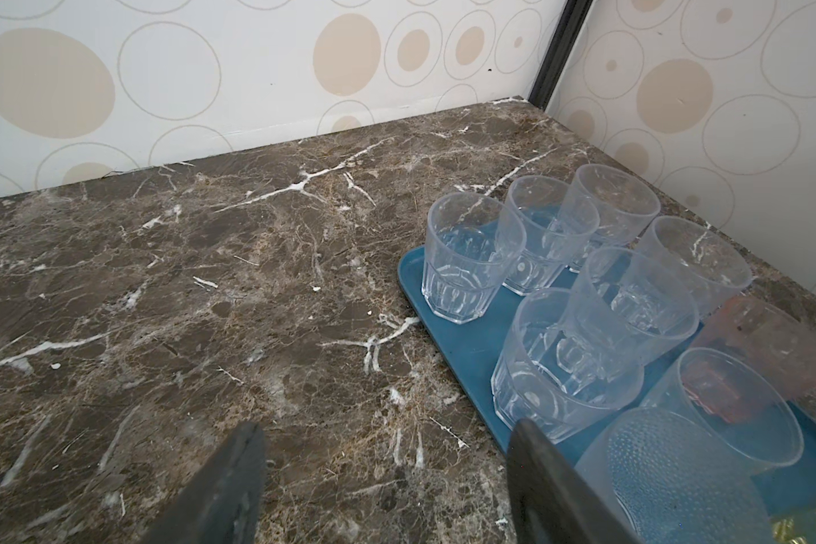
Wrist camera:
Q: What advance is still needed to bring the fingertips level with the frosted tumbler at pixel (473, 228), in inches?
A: About 10.6 inches
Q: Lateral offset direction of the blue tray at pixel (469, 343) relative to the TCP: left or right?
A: Right
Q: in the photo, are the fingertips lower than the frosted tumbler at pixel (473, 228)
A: Yes
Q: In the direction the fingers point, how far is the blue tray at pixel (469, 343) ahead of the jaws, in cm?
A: About 20.5 centimetres
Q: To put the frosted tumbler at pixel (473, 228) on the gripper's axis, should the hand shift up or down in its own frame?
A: Down
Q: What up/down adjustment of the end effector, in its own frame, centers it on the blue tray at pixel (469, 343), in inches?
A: 6.4 inches down
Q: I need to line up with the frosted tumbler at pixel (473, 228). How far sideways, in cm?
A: 8.8 centimetres right
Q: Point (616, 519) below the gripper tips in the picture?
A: Yes
